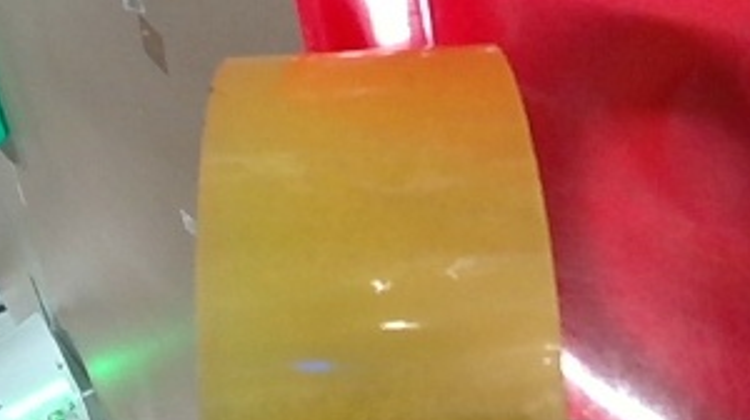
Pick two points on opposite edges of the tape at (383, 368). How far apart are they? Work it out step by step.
Actual span: about 4.8 cm
Edge pixels: (200, 383), (558, 349)
Apparent span = sqrt((558 - 200)^2 + (383 - 349)^2) = 360 px
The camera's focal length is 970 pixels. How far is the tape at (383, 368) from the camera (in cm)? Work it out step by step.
Distance from the camera = focal length * actual span / apparent span = 970 * 4.8 / 360 = 12.9 cm
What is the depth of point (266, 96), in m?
0.147
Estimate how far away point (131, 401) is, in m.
0.932
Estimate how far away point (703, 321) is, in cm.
21.4
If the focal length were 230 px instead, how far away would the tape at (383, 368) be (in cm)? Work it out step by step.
Distance from the camera = focal length * actual span / apparent span = 230 * 4.8 / 360 = 3.1 cm
